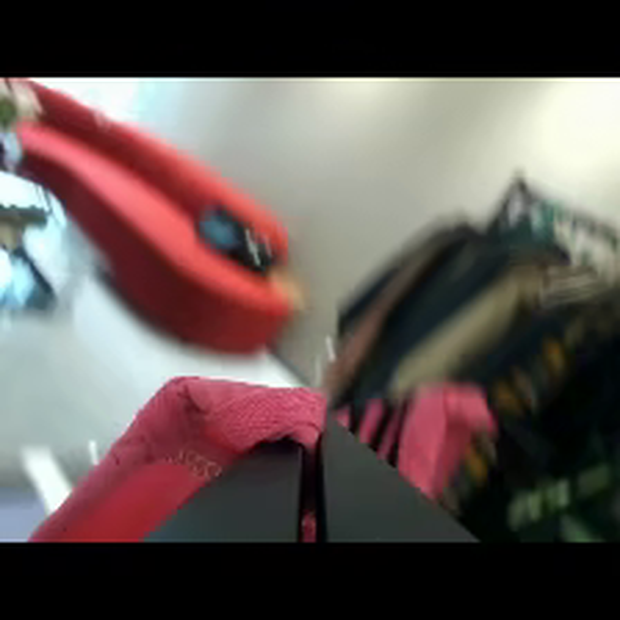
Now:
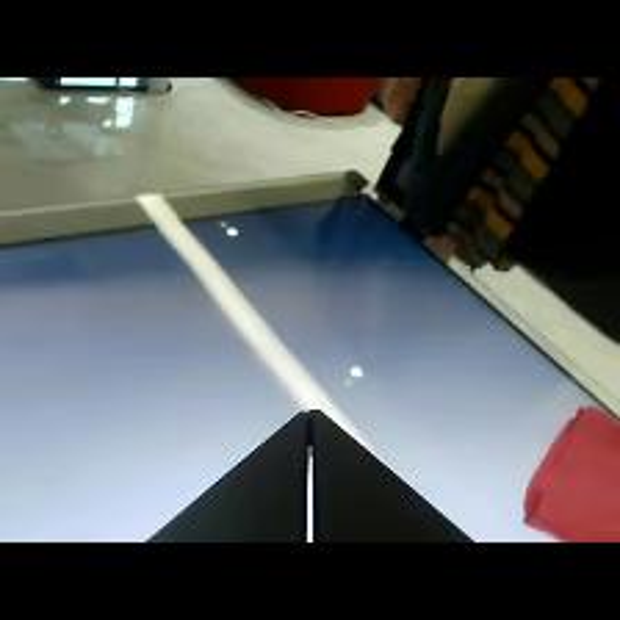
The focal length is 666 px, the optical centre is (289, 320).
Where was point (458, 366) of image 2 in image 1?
out of view
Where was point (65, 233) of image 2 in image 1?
out of view
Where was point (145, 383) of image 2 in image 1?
out of view
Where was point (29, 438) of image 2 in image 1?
out of view
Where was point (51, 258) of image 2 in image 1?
out of view
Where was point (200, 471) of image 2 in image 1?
out of view
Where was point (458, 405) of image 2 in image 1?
out of view
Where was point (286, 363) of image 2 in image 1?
out of view
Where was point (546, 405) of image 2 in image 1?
out of view
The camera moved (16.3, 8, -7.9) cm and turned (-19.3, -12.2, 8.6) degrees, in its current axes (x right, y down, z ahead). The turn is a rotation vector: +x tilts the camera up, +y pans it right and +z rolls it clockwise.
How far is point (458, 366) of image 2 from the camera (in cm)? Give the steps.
Same point in image 1: out of view, so can't triangulate
Depth ≈ 99.7 cm
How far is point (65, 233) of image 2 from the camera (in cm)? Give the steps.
Same point in image 1: out of view, so can't triangulate
Depth ≈ 101.1 cm
